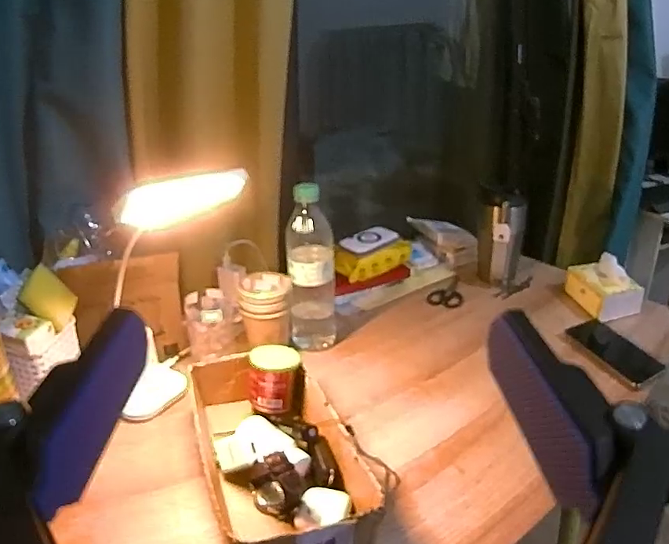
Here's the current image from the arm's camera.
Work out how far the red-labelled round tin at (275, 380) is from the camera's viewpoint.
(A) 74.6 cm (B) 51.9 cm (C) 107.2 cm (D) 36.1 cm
B
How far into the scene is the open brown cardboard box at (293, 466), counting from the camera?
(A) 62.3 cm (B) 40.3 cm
B
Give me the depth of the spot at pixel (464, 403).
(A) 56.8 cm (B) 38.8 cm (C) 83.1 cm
A
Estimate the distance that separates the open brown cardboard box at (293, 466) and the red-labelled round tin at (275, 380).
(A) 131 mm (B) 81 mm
A
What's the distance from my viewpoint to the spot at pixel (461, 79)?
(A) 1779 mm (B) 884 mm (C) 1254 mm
C
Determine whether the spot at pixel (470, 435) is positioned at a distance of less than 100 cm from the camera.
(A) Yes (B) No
A
